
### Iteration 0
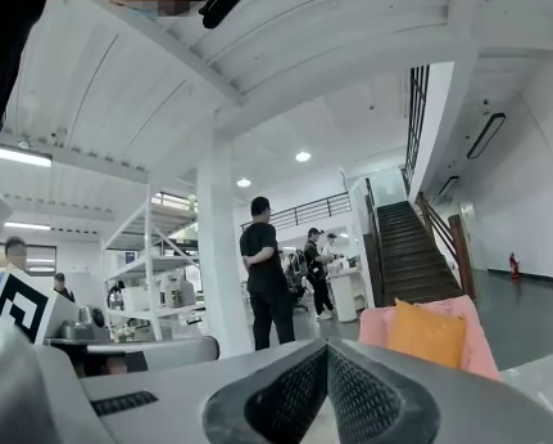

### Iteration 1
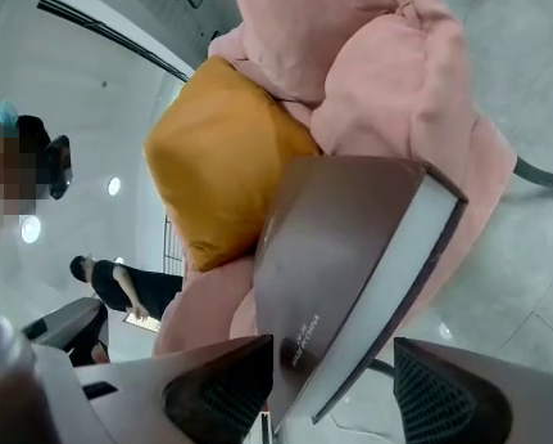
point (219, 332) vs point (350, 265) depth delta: 0.7 ft.
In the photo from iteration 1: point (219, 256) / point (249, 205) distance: 0.4 ft.
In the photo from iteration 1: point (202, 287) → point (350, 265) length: 1.2 ft.
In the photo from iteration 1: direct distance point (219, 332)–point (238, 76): 1.7 ft.
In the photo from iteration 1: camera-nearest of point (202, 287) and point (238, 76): Point (202, 287).
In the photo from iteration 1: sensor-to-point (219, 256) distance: 1.3 ft.
